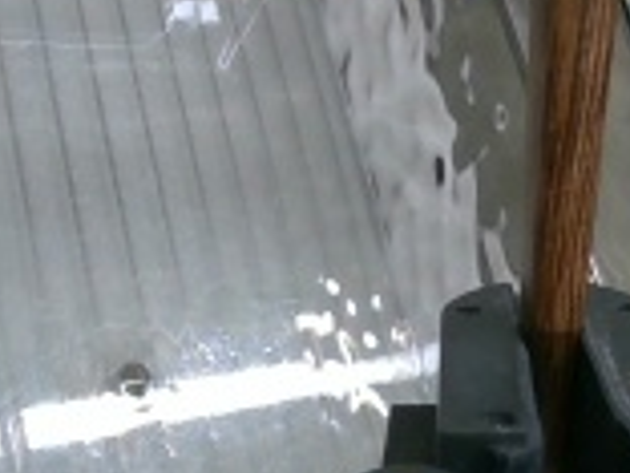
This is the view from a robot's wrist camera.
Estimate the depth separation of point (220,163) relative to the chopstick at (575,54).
15.9 centimetres

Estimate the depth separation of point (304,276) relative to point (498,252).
3.4 centimetres

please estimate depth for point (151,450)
20.1 centimetres

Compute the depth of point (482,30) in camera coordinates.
20.2 centimetres

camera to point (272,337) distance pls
22.3 centimetres

